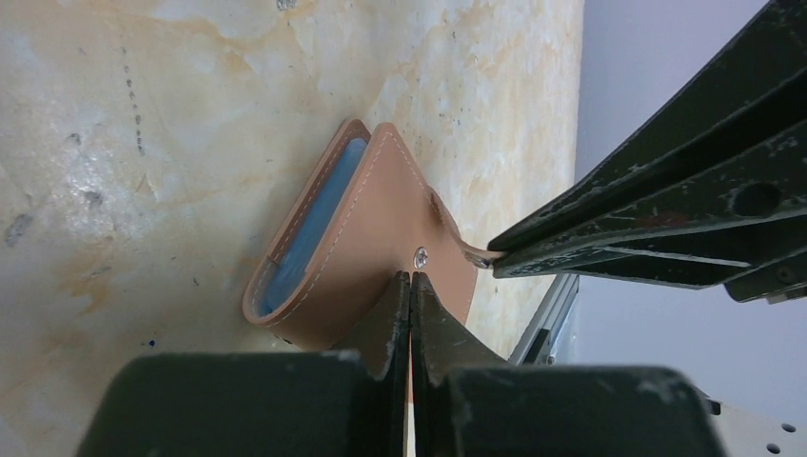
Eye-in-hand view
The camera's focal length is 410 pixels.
Query: What's the approach-axis offset to the snap stud at (x=420, y=255) from the fingertips?
Result: 13 millimeters
Query: How big is the sideways gap from the hand to the snap stud at (x=420, y=255), and which way?
Result: right by 4 millimeters
